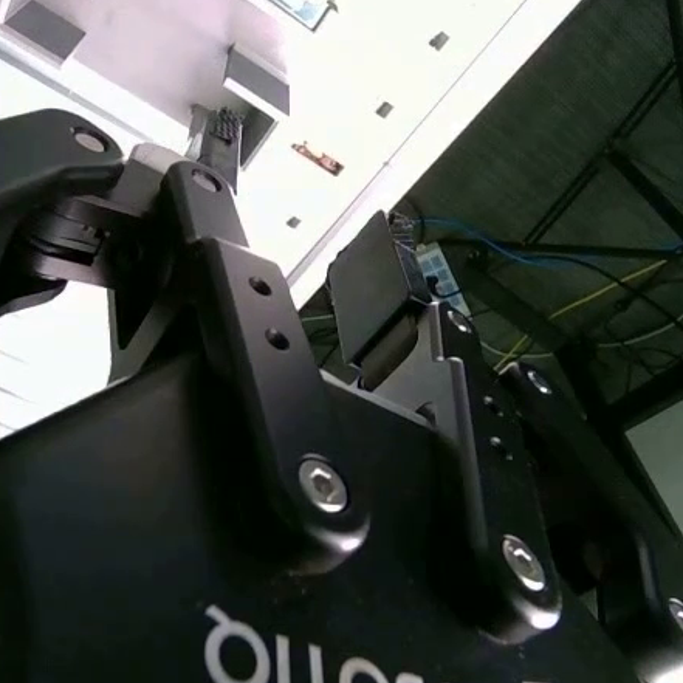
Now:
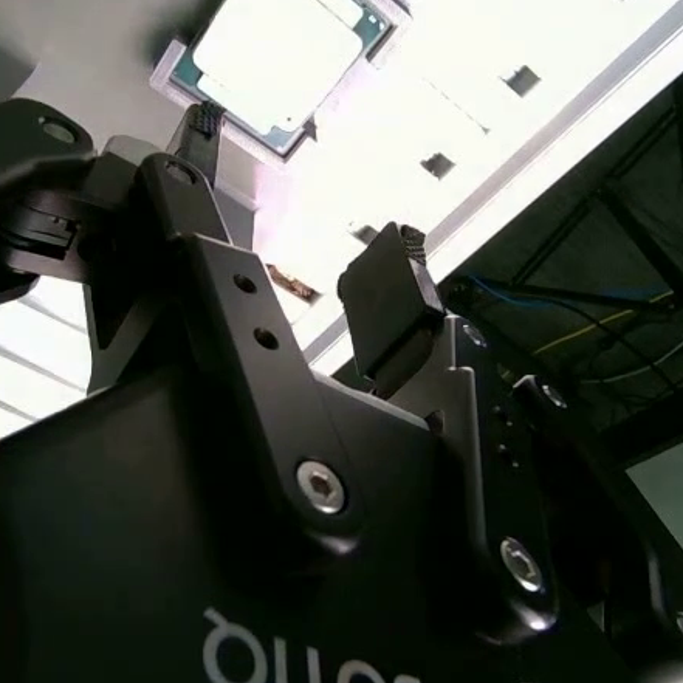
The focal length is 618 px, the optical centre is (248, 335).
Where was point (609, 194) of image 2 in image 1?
[616, 153]
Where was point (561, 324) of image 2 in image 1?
[577, 288]
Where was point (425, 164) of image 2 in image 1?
[423, 37]
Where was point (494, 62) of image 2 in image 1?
out of view
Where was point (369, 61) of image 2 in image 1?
out of view
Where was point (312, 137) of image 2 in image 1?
[331, 8]
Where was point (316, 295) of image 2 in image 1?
[338, 165]
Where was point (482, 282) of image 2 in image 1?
[496, 245]
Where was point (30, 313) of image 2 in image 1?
hidden
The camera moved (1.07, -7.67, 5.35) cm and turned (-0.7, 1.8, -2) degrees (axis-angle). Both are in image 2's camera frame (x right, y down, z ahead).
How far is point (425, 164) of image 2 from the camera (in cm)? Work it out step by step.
Same point in image 1: (423, 37)
Lens distortion: small
With the camera's turn undone = (423, 37) rotated by (0.7, -1.8, 2) degrees = (414, 36)
Shift in y = 36 - 164 = -128 px
Pixels from centre = 36 - 335 = -299 px
Depth = (focal length * move down - pixels from centre * move ahead) / shift = (618 * (-7.67) - (-299) * 5.35) / (-128) = (-4740.06 - (-1599.65)) / (-128) = -3140.41 / (-128) = 24.5 cm
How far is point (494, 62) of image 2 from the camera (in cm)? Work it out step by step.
Same point in image 1: out of view, so can't triangulate
Depth: about 21.1 cm
